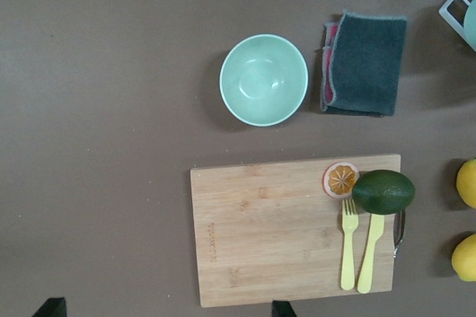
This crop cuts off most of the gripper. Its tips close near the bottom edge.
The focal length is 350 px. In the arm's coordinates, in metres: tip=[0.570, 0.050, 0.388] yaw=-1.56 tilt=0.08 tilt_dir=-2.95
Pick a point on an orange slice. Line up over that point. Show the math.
Orange slice: at (339, 178)
Where the gripper would land: (181, 170)
Gap right in the image ≈ 0.246 m
Gap up in the image ≈ -0.012 m
Image right, in the arm's axes = (cos(yaw), sin(yaw)) = (cos(-1.56), sin(-1.56)) = (0.011, -1.000)
Image up, in the arm's axes = (-sin(yaw), cos(yaw)) = (1.000, 0.011)
Move = gap right × image right + gap up × image up = 0.246 × (0.011, -1.000) + (-0.012) × (1.000, 0.011) = (-0.009, -0.246) m
Goal = tip + move = (0.570, 0.050) + (-0.009, -0.246) = (0.561, -0.196) m
Distance to move = √((-0.009)² + (-0.246)²) = 0.246 m
Lined up before the move (within 0.02 m)? 0.246 ≥ 0.02, so no
